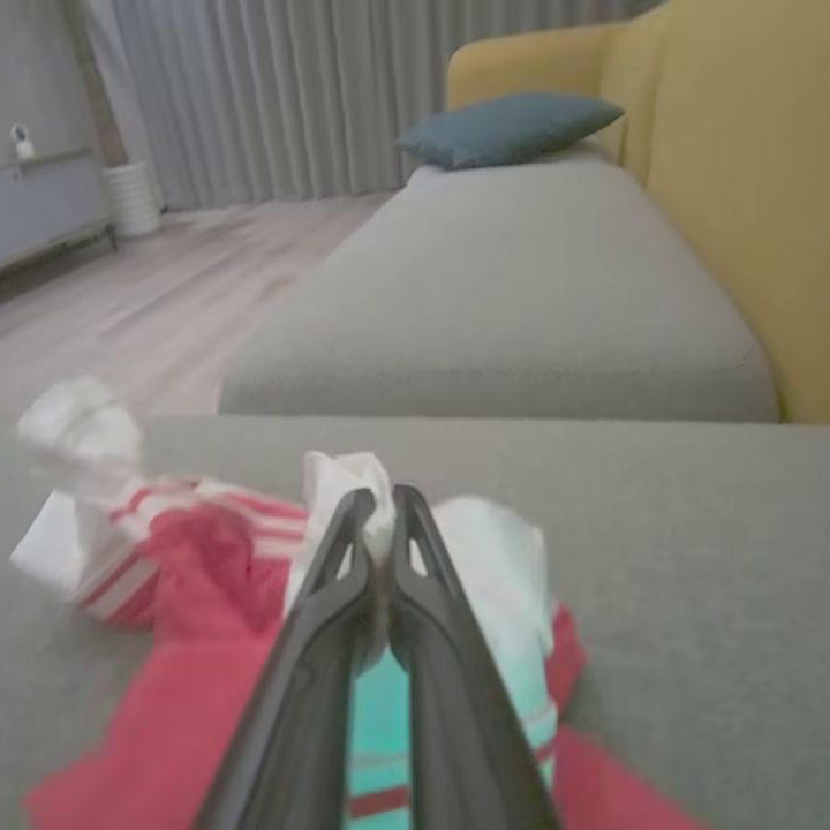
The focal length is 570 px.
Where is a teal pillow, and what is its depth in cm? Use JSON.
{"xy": [490, 134], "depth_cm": 141.0}
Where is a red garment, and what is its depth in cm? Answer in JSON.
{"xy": [197, 543], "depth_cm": 18.7}
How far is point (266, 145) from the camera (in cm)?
351.2
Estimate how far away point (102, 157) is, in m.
3.108
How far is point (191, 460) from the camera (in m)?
0.371
